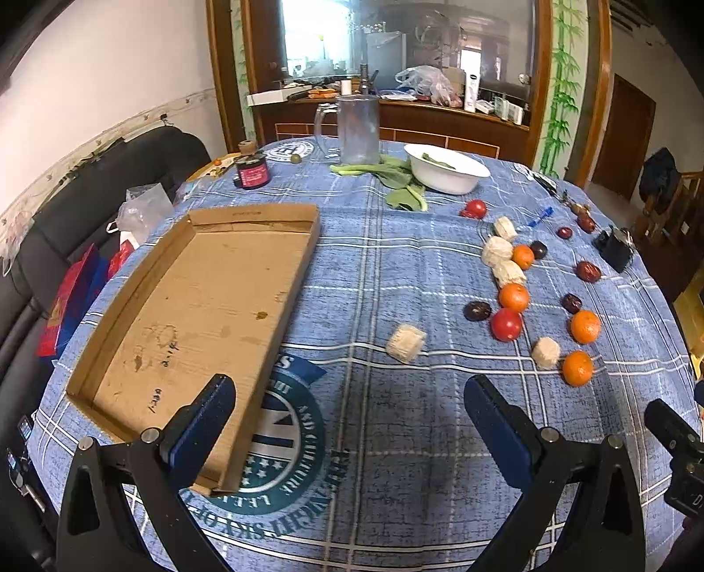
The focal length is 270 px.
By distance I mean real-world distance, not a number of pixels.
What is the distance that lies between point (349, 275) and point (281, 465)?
0.634 feet

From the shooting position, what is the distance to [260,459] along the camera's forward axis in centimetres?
15.4

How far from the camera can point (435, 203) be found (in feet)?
1.31

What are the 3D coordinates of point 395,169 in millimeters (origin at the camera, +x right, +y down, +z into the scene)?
(80, -215, 462)

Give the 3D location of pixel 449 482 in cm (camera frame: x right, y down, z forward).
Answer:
(6.6, 13.1, 13.9)

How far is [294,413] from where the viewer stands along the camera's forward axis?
0.18 meters

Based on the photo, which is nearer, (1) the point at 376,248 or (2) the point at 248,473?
(2) the point at 248,473

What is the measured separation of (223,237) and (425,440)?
34.1cm

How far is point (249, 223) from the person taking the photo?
340mm

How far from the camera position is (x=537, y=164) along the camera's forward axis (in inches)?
34.83

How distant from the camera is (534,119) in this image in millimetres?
674

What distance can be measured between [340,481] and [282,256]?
9.45 inches

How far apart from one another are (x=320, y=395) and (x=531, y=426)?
153 millimetres

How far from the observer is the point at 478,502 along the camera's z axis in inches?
4.91

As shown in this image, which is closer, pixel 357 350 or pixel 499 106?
pixel 357 350

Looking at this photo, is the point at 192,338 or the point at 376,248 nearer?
the point at 192,338

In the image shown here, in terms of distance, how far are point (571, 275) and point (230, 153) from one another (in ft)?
5.37

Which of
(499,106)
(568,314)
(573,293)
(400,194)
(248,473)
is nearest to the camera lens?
(248,473)

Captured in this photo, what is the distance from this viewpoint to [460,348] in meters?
0.22

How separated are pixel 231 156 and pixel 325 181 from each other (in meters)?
1.06

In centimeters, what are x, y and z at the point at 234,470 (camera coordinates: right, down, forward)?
(-7.5, 11.6, 13.0)

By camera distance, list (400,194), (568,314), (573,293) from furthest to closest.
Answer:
(400,194), (573,293), (568,314)

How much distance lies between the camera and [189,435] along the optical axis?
6.3 centimetres
